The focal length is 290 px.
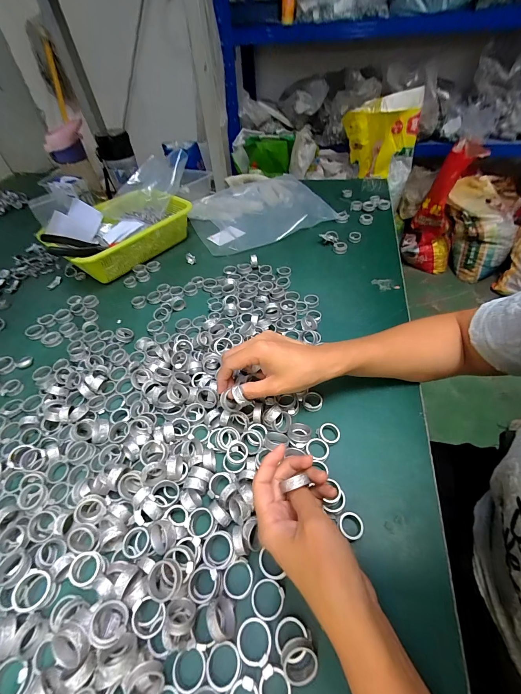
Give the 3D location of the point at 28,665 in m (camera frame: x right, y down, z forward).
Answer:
(-0.178, 0.245, 0.226)

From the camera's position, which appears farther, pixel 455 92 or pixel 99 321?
pixel 455 92

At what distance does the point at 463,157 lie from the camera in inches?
52.45

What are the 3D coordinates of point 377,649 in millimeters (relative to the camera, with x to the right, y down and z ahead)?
(68, 174, 169)

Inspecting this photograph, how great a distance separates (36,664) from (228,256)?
58.7cm

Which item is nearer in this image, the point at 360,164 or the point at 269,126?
the point at 360,164

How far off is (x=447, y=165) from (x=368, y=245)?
1.123 m

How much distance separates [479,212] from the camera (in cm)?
149.4

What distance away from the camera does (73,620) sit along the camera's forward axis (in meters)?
0.226

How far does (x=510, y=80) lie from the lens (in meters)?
1.313

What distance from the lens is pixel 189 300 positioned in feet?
1.698

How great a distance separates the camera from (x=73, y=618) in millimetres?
228

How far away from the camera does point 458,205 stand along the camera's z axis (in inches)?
61.31

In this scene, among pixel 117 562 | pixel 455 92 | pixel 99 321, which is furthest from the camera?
pixel 455 92

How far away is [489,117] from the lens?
1381mm

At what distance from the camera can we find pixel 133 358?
1.438 ft

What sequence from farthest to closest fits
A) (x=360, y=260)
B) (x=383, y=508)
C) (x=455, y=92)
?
(x=455, y=92) > (x=360, y=260) > (x=383, y=508)

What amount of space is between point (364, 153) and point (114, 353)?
158.0cm

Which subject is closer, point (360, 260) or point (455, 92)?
point (360, 260)

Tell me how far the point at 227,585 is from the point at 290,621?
2.26 inches

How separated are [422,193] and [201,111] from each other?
133.3 cm

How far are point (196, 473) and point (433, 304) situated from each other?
168.9cm

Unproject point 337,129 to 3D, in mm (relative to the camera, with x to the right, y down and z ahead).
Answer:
(401, -1134, 1528)
